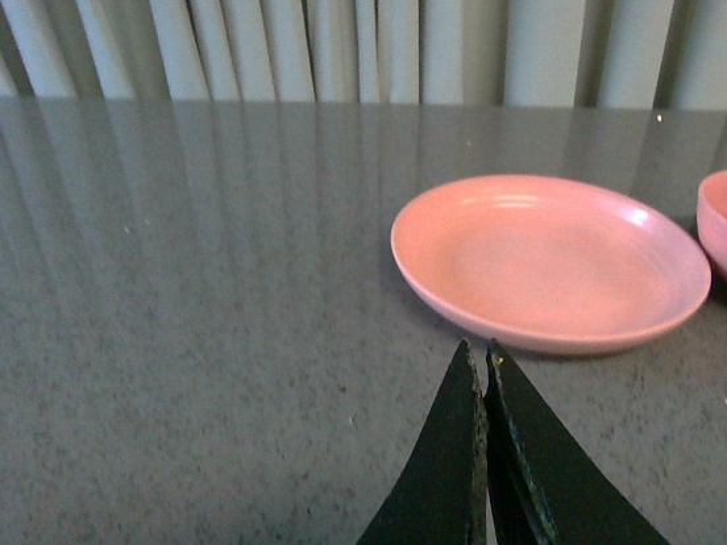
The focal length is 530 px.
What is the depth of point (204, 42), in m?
0.668
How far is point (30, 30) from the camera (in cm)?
66.0
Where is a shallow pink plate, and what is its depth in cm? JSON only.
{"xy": [540, 262], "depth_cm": 35.3}
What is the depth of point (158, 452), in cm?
22.3
